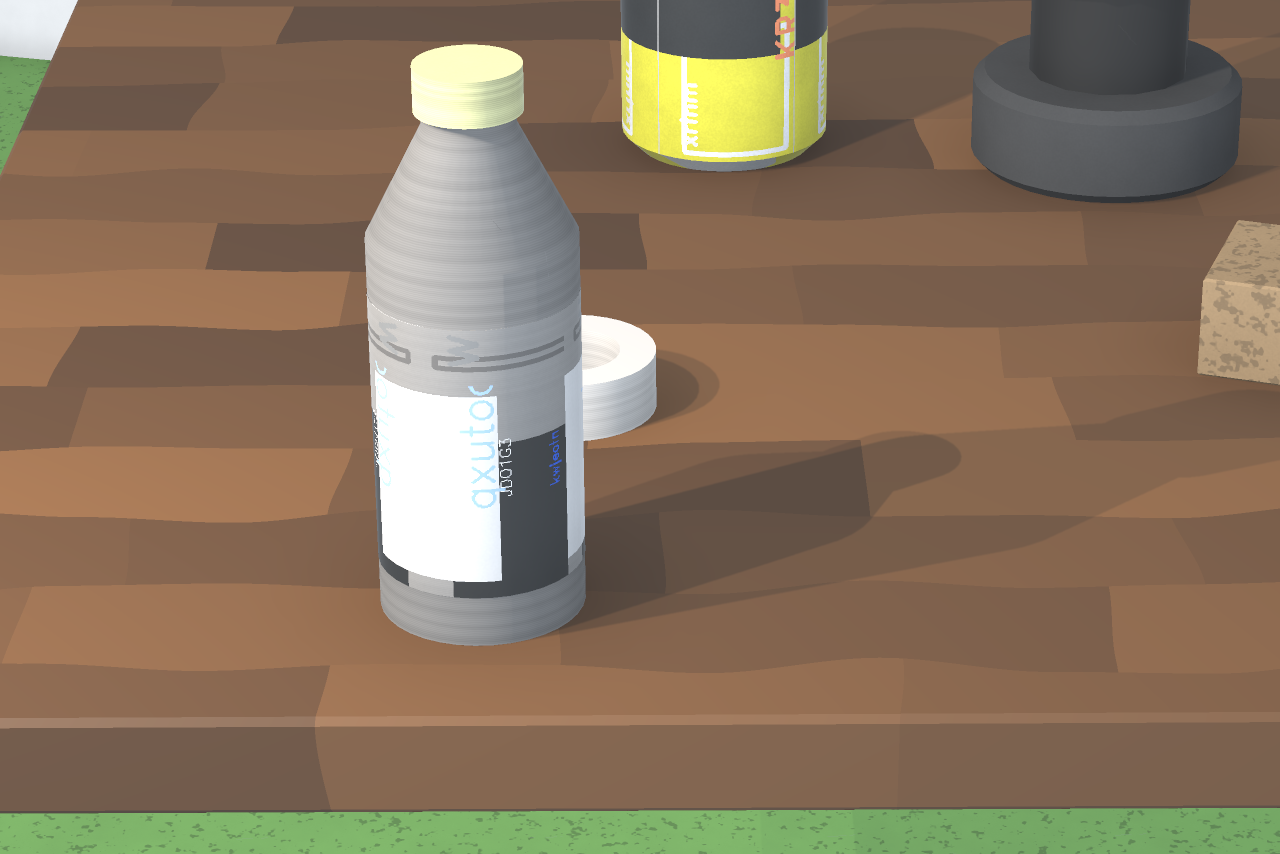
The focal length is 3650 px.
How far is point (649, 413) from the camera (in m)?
1.148
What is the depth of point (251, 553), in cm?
106.8
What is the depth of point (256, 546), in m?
1.072
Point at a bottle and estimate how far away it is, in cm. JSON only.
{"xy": [476, 367], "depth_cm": 98.0}
